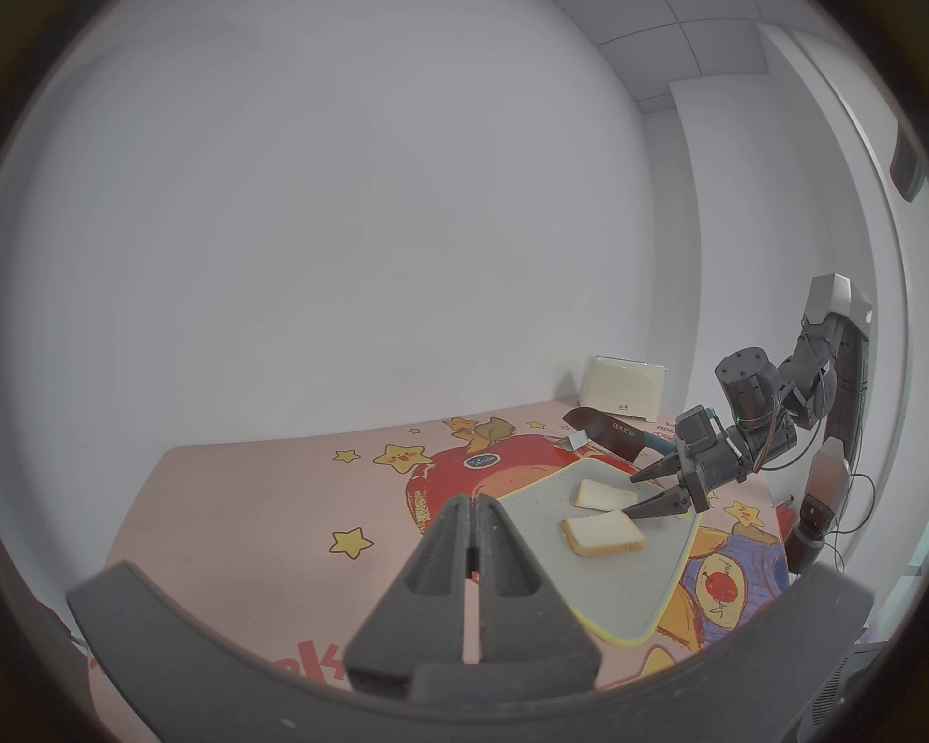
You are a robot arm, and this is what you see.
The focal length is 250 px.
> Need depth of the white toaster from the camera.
About 65.1 cm.
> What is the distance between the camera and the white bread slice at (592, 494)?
About 27.6 cm.
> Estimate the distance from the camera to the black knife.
About 41.0 cm.
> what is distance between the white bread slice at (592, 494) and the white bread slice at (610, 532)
About 7.3 cm.
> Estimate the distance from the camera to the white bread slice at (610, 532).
About 20.5 cm.
